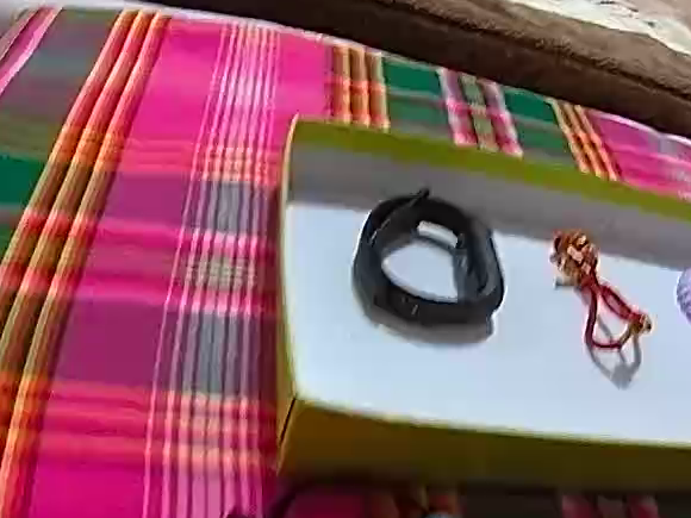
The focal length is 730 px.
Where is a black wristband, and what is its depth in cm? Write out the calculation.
Location: (391, 223)
Edge pixels: (360, 240), (503, 281)
Apparent size = √((503 - 360)² + (281 - 240)²) = 149 px
Actual size ≈ 5.6 cm
Depth = focal length · actual size / apparent size = 730 · 5.6 / 149 = 27.4 cm
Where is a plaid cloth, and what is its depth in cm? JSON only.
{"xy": [7, 426], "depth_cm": 18.6}
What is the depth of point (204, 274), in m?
0.254
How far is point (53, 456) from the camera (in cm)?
18.6
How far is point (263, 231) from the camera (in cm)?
28.0
